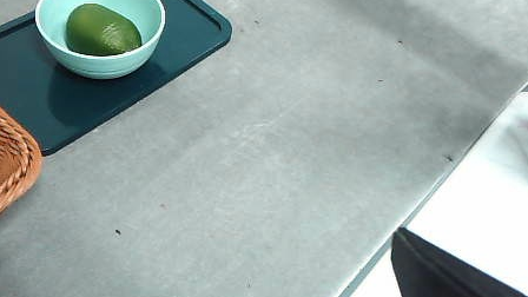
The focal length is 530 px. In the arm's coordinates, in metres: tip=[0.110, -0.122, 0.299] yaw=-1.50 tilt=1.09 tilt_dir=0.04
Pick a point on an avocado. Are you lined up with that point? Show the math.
Avocado: at (99, 31)
Spot straight below the gripper: below the image
Offset right in the image ~ -0.078 m
Offset up in the image ~ 0.340 m
Image right, in the arm's axes = (cos(yaw), sin(yaw)) = (cos(-1.50), sin(-1.50)) = (0.071, -0.997)
Image up, in the arm's axes = (-sin(yaw), cos(yaw)) = (0.997, 0.071)
Move = offset right * image right + offset up * image up = -0.078 * (0.071, -0.997) + 0.340 * (0.997, 0.071) = (0.333, 0.102) m
Target = tip + move = (0.110, -0.122) + (0.333, 0.102) = (0.443, -0.020) m
Distance to move = sqrt(0.333**2 + 0.102**2) = 0.348 m
Lined up (within 0.02 m)? 0.348 >= 0.02, so no
